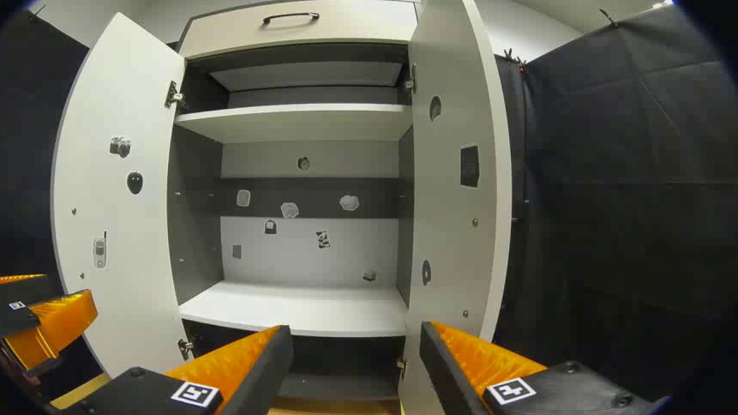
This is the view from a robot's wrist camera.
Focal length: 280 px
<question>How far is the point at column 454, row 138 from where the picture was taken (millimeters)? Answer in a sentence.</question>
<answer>From the lens, the point at column 454, row 138 is about 284 mm away.</answer>
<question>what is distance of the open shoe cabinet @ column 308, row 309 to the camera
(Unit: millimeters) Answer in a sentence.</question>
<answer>Looking through the camera, the open shoe cabinet @ column 308, row 309 is about 549 mm away.</answer>
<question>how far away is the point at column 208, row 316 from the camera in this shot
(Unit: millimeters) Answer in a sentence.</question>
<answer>From the lens, the point at column 208, row 316 is about 443 mm away.</answer>
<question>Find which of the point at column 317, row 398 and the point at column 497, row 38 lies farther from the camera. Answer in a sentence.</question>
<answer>For the point at column 317, row 398 versus the point at column 497, row 38, the deeper object is the point at column 497, row 38.</answer>
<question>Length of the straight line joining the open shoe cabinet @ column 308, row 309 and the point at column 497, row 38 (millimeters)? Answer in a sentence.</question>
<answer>The open shoe cabinet @ column 308, row 309 and the point at column 497, row 38 are 1575 mm apart.</answer>
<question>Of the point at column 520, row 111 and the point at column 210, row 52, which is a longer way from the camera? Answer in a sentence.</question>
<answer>In terms of distance to the camera, between the point at column 520, row 111 and the point at column 210, row 52 the larger belongs to the point at column 520, row 111.</answer>
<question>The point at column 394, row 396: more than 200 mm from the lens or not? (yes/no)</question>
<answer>yes</answer>
